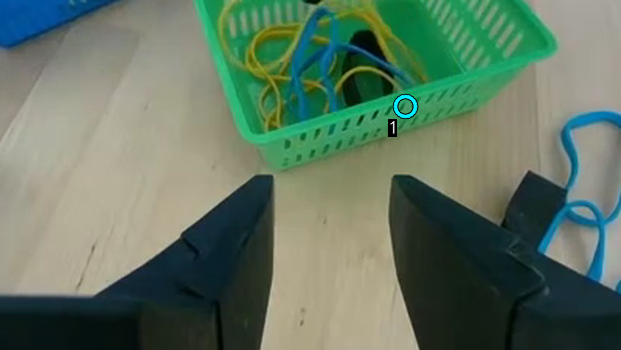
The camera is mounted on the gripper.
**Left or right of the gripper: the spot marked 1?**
right

